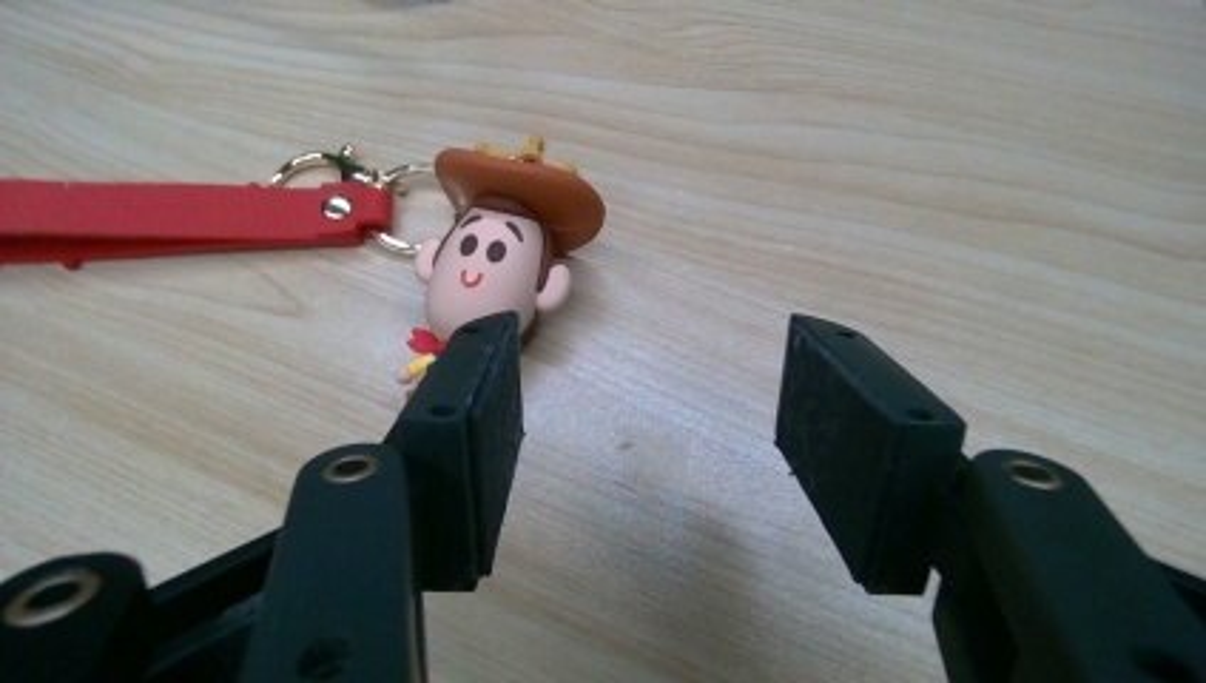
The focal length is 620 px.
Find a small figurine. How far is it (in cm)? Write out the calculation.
Location: (530, 206)
Edges: (421, 250), (571, 280)
Span in pixels = sqrt((571 - 421)**2 + (280 - 250)**2) = 153 px
Actual span ~ 3.6 cm
Depth = focal length * actual span / span in pixels = 620 * 3.6 / 153 = 14.6 cm
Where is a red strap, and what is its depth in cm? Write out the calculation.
Location: (72, 223)
Edges: (195, 252), (196, 187)
Span in pixels = sqrt((196 - 195)**2 + (252 - 187)**2) = 65 px
Actual span ~ 1.7 cm
Depth = focal length * actual span / span in pixels = 620 * 1.7 / 65 = 16.2 cm
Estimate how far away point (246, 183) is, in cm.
17.5
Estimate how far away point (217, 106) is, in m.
0.193
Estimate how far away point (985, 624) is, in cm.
6.2
